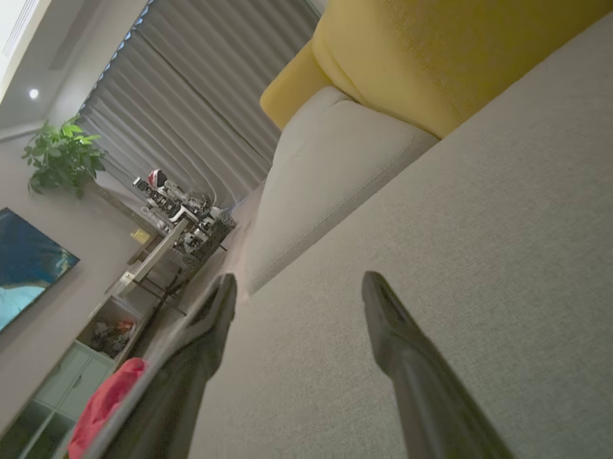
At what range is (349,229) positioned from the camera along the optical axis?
0.453 m

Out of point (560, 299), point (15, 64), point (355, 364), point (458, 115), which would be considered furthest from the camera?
point (15, 64)

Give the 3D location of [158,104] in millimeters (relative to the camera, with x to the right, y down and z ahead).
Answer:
(-1678, -1413, 3616)

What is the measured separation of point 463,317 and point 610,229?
104mm

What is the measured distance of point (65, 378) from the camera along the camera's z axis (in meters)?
1.832

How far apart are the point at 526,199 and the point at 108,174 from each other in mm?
4558

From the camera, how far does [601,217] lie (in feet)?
0.681

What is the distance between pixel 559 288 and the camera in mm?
196

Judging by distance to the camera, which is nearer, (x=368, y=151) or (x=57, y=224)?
(x=368, y=151)

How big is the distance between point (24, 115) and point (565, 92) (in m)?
4.546

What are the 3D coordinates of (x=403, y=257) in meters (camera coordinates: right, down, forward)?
(0.095, 0.029, 0.314)

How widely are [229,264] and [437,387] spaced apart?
95.41 inches

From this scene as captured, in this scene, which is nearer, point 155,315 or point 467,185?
point 467,185

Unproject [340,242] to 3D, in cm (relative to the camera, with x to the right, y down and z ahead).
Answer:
(4.6, 1.9, 44.1)

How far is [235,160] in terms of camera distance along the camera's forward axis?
12.775 feet

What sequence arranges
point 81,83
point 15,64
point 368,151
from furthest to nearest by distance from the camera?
point 81,83 → point 15,64 → point 368,151

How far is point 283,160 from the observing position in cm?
142.6

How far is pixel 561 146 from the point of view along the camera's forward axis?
274mm

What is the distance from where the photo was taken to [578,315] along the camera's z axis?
7.07 inches

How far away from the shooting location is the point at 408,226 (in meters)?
0.347

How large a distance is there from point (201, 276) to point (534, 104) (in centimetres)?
272.6

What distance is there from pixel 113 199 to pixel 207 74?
1.709 metres

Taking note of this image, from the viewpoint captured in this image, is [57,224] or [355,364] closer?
[355,364]
